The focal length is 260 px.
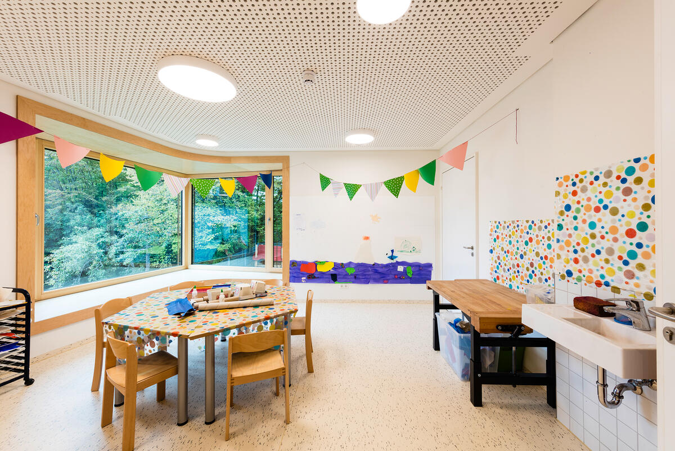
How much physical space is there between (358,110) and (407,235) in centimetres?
224

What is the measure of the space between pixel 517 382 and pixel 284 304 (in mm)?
1741

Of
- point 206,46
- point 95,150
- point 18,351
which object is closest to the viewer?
point 206,46

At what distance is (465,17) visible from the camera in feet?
4.86

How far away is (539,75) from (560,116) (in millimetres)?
619

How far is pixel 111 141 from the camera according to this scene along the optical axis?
10.6 feet

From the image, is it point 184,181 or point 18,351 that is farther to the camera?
point 184,181

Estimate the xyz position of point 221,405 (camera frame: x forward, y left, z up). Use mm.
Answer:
(1821, 818, -1267)

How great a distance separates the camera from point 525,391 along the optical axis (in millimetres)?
2014

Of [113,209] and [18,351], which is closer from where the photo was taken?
[18,351]

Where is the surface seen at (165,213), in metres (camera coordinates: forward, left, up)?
(4.43, 2.94, 0.21)

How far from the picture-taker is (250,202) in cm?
467

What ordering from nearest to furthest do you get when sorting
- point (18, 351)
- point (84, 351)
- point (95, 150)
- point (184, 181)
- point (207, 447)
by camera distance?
point (207, 447)
point (18, 351)
point (84, 351)
point (95, 150)
point (184, 181)

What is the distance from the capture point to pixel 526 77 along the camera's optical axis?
2.15 metres

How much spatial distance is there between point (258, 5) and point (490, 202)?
2551 mm

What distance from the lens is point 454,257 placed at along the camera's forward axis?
140 inches

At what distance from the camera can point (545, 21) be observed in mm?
1545

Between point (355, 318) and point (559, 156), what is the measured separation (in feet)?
9.13

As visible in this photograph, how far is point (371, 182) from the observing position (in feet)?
13.9

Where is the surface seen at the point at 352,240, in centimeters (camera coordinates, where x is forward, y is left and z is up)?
(429, -25, -24)

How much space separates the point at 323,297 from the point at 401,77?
334 cm

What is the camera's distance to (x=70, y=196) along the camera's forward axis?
3.08 meters

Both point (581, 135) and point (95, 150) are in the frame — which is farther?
point (95, 150)
